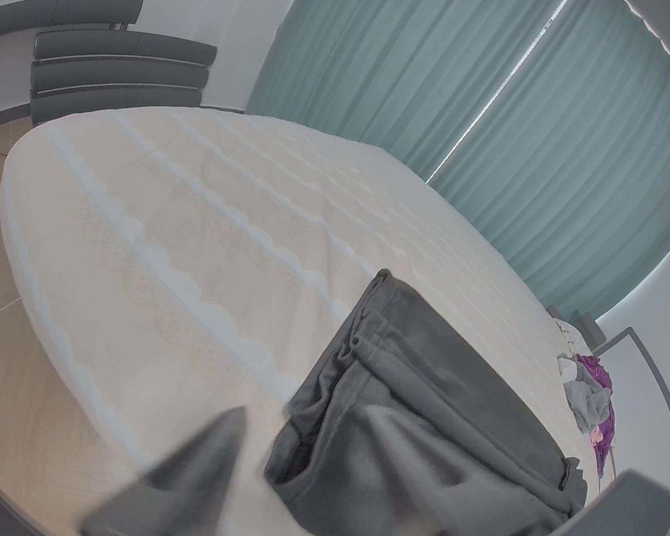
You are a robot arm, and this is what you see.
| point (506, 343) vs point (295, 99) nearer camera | Point (506, 343) |
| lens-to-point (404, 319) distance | 18.6 cm |
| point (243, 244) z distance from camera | 16.0 cm |
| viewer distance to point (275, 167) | 29.0 cm |
